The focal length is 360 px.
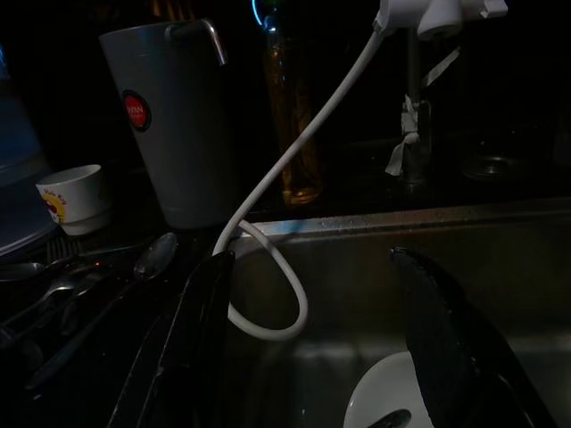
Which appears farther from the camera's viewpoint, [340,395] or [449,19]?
[340,395]

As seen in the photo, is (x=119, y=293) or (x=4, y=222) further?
(x=4, y=222)

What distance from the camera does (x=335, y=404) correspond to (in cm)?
43.8

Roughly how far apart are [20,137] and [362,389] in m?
0.572

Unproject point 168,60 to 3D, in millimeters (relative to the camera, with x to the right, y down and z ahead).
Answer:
(-121, -152, 369)

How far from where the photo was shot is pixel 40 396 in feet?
0.802

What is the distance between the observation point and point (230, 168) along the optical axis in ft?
1.470

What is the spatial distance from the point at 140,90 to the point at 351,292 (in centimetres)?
35.0

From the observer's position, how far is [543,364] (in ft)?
1.420

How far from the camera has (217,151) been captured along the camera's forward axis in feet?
1.403

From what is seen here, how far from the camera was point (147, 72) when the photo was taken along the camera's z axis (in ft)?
1.227

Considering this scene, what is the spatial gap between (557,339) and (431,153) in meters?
0.284

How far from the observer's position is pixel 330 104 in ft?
1.209

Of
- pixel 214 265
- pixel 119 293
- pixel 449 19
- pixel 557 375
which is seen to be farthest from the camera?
pixel 557 375

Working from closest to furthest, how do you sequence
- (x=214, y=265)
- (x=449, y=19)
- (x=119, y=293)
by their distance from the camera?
(x=214, y=265) < (x=449, y=19) < (x=119, y=293)

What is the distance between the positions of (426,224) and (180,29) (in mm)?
345

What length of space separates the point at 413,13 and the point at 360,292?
13.04 inches

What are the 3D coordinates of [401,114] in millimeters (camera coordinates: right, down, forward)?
(144, -115, 444)

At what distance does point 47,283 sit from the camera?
37.3cm

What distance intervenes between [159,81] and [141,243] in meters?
0.192

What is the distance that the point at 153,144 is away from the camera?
1.352ft

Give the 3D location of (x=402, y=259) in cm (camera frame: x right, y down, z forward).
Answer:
(3.3, 1.5, 10.1)
